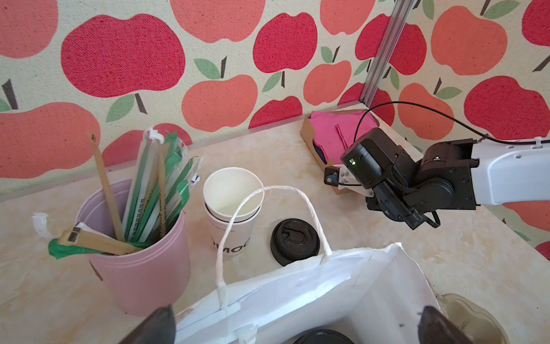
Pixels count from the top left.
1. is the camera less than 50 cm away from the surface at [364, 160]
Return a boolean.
True
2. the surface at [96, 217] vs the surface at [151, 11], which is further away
The surface at [151, 11].
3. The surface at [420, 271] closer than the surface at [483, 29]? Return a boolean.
True
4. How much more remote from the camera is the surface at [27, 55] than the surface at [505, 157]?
~13.5 cm.
